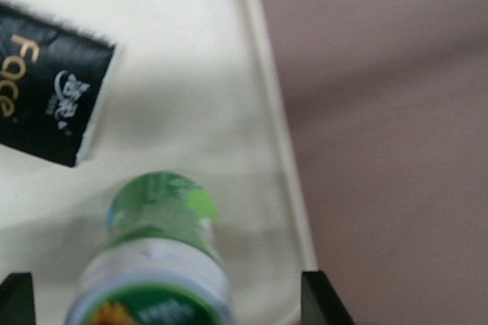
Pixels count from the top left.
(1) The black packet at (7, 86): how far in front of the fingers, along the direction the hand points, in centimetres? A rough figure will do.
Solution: 2 centimetres
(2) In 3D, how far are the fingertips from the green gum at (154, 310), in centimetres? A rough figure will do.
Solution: 2 centimetres
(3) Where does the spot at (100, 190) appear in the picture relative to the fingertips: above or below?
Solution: Above
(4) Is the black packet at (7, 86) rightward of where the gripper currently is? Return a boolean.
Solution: False
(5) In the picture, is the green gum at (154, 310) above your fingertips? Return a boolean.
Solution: False
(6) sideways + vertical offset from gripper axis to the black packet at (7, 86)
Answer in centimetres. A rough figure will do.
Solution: 6 centimetres left / 6 centimetres up
